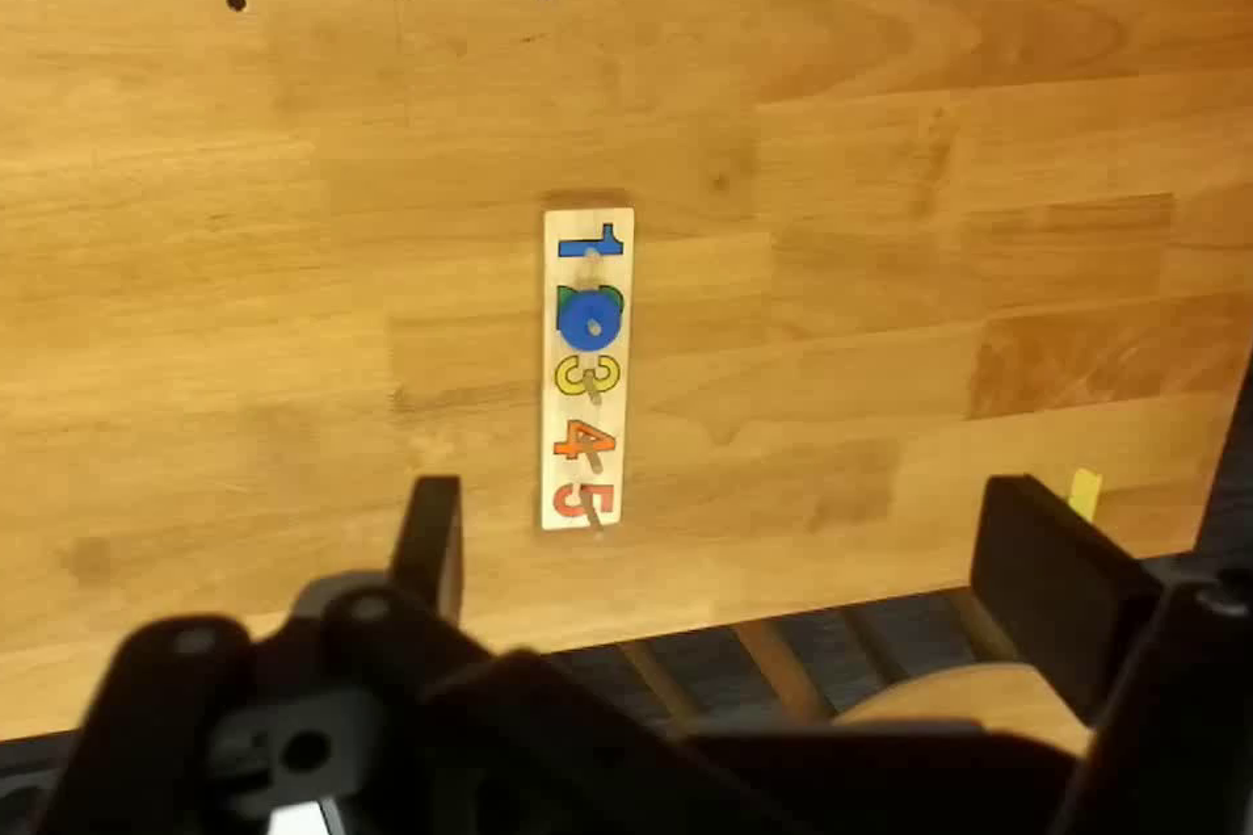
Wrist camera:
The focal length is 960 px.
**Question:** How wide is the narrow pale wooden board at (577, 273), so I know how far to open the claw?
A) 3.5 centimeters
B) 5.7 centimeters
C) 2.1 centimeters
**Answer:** B

